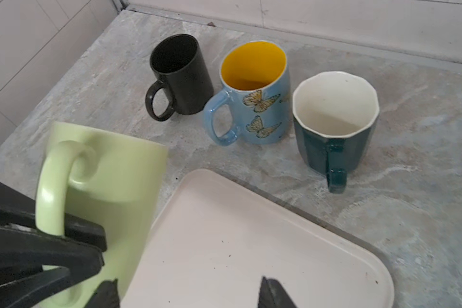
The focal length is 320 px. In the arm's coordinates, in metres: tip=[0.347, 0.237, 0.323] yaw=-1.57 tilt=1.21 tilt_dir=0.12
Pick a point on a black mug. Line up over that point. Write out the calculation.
Black mug: pixel (186, 83)
Where the gripper would land: below the picture
Error right in the picture ≈ -0.068 m
Error up in the picture ≈ 0.334 m
Picture right, in the arm's axes = (cos(yaw), sin(yaw)) = (cos(-1.57), sin(-1.57)) = (0.001, -1.000)
Picture up, in the arm's axes = (-sin(yaw), cos(yaw)) = (1.000, 0.001)
Move = error right * picture right + error up * picture up = -0.068 * (0.001, -1.000) + 0.334 * (1.000, 0.001) = (0.334, 0.068) m
New position = tip + move = (0.347, 0.237) + (0.334, 0.068) = (0.681, 0.305) m
Length of the move = sqrt(0.334^2 + 0.068^2) = 0.341 m
Lined up before moving (within 0.02 m)? 0.341 >= 0.02, so no
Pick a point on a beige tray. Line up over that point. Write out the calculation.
Beige tray: pixel (225, 239)
Where the gripper would land: below the picture
Error right in the picture ≈ -0.042 m
Error up in the picture ≈ 0.135 m
Picture right, in the arm's axes = (cos(yaw), sin(yaw)) = (cos(-1.57), sin(-1.57)) = (0.001, -1.000)
Picture up, in the arm's axes = (-sin(yaw), cos(yaw)) = (1.000, 0.001)
Move = error right * picture right + error up * picture up = -0.042 * (0.001, -1.000) + 0.135 * (1.000, 0.001) = (0.135, 0.042) m
New position = tip + move = (0.347, 0.237) + (0.135, 0.042) = (0.482, 0.279) m
Length of the move = sqrt(0.135^2 + 0.042^2) = 0.141 m
Lined up before moving (within 0.02 m)? 0.141 >= 0.02, so no
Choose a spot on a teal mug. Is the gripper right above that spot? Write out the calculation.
Teal mug: pixel (336, 105)
Where the gripper would land: below the picture
Error right in the picture ≈ 0.119 m
Error up in the picture ≈ 0.234 m
Picture right, in the arm's axes = (cos(yaw), sin(yaw)) = (cos(-1.57), sin(-1.57)) = (0.001, -1.000)
Picture up, in the arm's axes = (-sin(yaw), cos(yaw)) = (1.000, 0.001)
Move = error right * picture right + error up * picture up = 0.119 * (0.001, -1.000) + 0.234 * (1.000, 0.001) = (0.234, -0.119) m
New position = tip + move = (0.347, 0.237) + (0.234, -0.119) = (0.581, 0.118) m
Length of the move = sqrt(0.234^2 + (-0.119)^2) = 0.263 m
Lined up (within 0.02 m)? 0.263 >= 0.02, so no
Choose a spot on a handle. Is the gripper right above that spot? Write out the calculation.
Handle: pixel (221, 99)
Where the gripper would land: below the picture
Error right in the picture ≈ -0.012 m
Error up in the picture ≈ 0.256 m
Picture right, in the arm's axes = (cos(yaw), sin(yaw)) = (cos(-1.57), sin(-1.57)) = (0.001, -1.000)
Picture up, in the arm's axes = (-sin(yaw), cos(yaw)) = (1.000, 0.001)
Move = error right * picture right + error up * picture up = -0.012 * (0.001, -1.000) + 0.256 * (1.000, 0.001) = (0.256, 0.012) m
New position = tip + move = (0.347, 0.237) + (0.256, 0.012) = (0.603, 0.249) m
Length of the move = sqrt(0.256^2 + 0.012^2) = 0.256 m
Lined up (within 0.02 m)? 0.256 >= 0.02, so no
